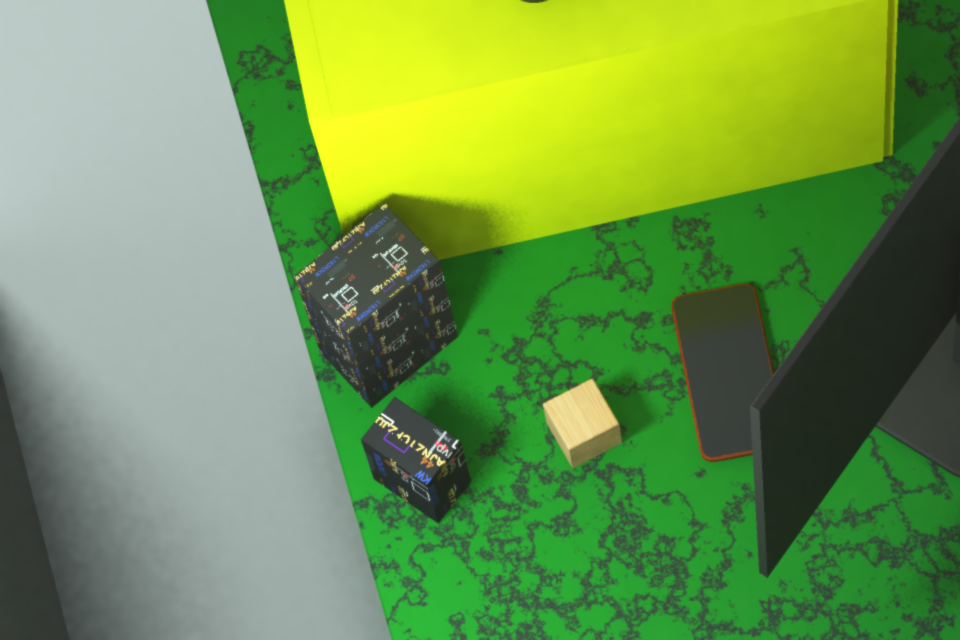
### What is the depth value of the box @ 377,304? Give it in meters. Use a full sentence.
The estimated depth of the box @ 377,304 from the camera is 3.03 m.

### Range to the surface at 353,517? Give it in meters. Use a full sentence.
From the look of it, the surface at 353,517 is 3.85 m from the camera.

### I'd like to know the distance between the phone @ 722,365 and the surface at 942,445. Give it in meters. Use a full sentence.
Taking depth into account, the phone @ 722,365 and the surface at 942,445 are 0.20 m apart.

